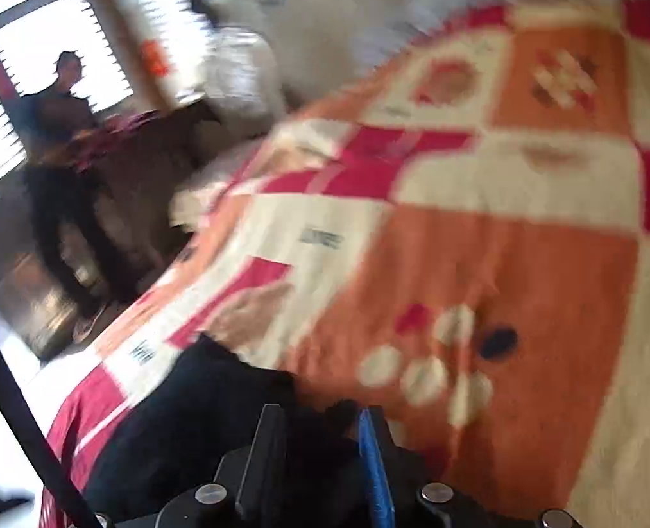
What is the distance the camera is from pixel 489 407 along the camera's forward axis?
8.30 inches

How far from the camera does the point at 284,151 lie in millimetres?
817

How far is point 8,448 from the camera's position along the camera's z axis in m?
1.416

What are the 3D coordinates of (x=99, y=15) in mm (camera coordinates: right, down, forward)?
(-1497, -1773, 1973)

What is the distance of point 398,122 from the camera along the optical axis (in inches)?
27.64

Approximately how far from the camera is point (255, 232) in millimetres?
535

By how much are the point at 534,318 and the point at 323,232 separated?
0.255m

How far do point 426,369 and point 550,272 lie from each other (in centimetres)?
12.0

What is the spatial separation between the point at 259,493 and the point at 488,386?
0.631 feet

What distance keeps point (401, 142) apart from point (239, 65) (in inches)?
49.60

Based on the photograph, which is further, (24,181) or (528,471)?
(24,181)

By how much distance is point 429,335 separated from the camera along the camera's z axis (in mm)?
279

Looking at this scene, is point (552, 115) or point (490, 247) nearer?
point (490, 247)

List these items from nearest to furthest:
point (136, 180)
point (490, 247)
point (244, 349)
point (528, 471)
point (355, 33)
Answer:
point (528, 471) → point (490, 247) → point (244, 349) → point (355, 33) → point (136, 180)

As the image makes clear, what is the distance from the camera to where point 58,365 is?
6.295 feet

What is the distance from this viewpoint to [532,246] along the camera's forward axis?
11.05 inches

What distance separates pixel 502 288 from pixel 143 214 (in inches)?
68.61

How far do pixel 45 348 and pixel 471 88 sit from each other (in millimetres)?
2660

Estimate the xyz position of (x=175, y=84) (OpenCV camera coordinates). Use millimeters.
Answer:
(-961, -1212, 2278)

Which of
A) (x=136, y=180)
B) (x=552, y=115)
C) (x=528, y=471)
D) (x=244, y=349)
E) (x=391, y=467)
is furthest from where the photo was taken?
(x=136, y=180)

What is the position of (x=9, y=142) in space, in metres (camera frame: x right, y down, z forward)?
(-1.880, -0.819, 1.737)

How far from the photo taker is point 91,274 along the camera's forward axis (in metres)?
2.013
